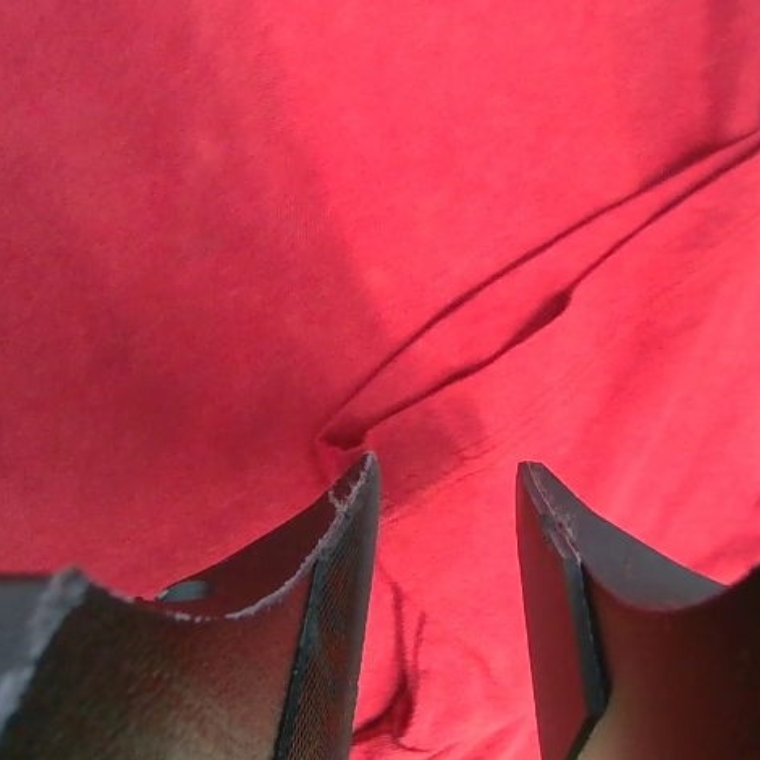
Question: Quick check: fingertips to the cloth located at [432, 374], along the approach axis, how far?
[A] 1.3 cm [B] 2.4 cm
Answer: B

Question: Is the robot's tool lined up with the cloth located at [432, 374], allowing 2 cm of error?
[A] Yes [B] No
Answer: A

